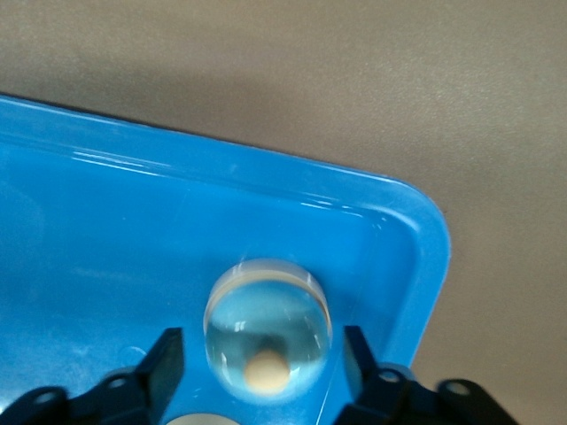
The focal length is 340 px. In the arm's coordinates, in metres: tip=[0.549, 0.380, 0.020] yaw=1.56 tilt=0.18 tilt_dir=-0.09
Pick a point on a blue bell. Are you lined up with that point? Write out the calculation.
Blue bell: pixel (267, 333)
Going straight down, the gripper lands at: (262, 338)
Error right in the image: about 0.003 m
Error up in the image: about 0.013 m
Image right, in the arm's axes = (cos(yaw), sin(yaw)) = (cos(1.56), sin(1.56)) = (0.011, 1.000)
Image up, in the arm's axes = (-sin(yaw), cos(yaw)) = (-1.000, 0.011)
Move = error right * image right + error up * image up = 0.003 * (0.011, 1.000) + 0.013 * (-1.000, 0.011) = (-0.013, 0.003) m
Target = tip + move = (0.549, 0.380) + (-0.013, 0.003) = (0.536, 0.383) m
Length of the move = sqrt((-0.013)^2 + 0.003^2) = 0.013 m
Lined up (within 0.02 m)? 0.013 < 0.02, so yes
